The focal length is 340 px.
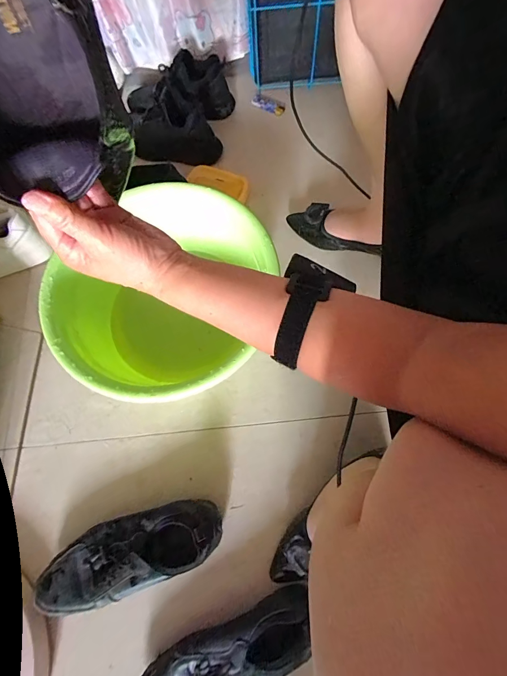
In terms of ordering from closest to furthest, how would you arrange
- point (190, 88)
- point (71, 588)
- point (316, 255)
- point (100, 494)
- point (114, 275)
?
point (114, 275) < point (71, 588) < point (100, 494) < point (316, 255) < point (190, 88)

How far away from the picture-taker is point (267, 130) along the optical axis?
838 mm

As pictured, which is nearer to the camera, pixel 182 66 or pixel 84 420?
pixel 84 420

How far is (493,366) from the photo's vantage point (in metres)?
0.165

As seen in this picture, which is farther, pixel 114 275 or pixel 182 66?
pixel 182 66

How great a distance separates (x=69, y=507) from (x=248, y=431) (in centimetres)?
30.4

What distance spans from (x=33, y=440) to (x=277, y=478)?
1.387 feet

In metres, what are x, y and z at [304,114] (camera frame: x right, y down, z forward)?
(0.122, -0.539, 0.809)

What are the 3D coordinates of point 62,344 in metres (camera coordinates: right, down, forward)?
(-0.271, 0.009, 0.476)

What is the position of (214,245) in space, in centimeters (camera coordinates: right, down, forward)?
(-6.9, -16.3, 59.1)

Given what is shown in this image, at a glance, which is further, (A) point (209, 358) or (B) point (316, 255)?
(B) point (316, 255)

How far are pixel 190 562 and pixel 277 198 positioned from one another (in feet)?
2.157

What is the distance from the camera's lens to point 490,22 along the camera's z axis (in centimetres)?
29.0

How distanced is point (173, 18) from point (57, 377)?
80.6cm

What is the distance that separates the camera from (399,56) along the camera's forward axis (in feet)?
0.980

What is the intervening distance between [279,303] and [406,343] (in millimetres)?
98

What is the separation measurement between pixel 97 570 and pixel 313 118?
98.5cm

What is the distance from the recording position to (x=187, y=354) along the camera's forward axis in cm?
58.7

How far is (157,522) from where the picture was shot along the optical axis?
1.580 ft

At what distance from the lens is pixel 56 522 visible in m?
0.524

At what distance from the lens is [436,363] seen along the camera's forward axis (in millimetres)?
199

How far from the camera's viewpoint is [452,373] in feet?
0.611

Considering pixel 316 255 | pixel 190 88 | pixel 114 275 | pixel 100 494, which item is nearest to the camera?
pixel 114 275
